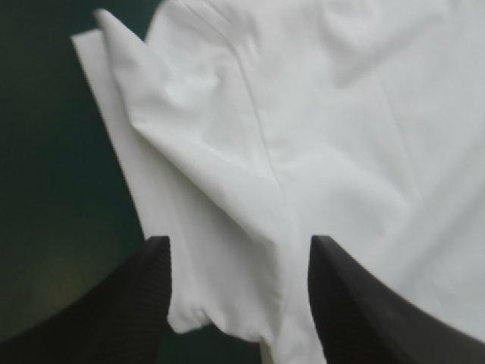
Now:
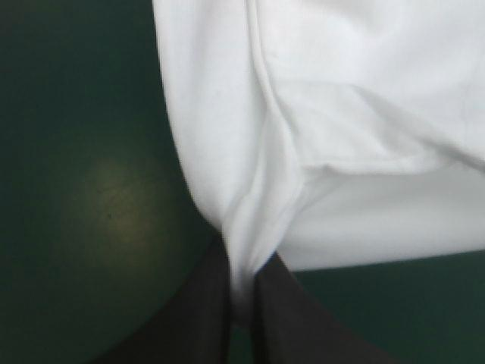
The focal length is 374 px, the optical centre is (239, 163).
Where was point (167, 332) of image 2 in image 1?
on the gripper
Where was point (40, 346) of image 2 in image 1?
out of view
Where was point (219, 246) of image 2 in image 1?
on the gripper
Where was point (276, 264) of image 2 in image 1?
on the gripper
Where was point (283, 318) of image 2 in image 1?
on the gripper
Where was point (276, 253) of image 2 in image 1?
on the gripper
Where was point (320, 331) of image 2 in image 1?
on the gripper
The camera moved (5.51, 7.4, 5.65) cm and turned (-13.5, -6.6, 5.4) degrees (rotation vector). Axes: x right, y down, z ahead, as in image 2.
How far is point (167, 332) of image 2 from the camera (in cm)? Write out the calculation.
Match in image 1: it moves with the camera, so can't triangulate
Estimated depth ≈ 6.7 cm
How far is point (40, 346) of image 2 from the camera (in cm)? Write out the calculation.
Match in image 1: out of view, so can't triangulate
Estimated depth ≈ 20.4 cm
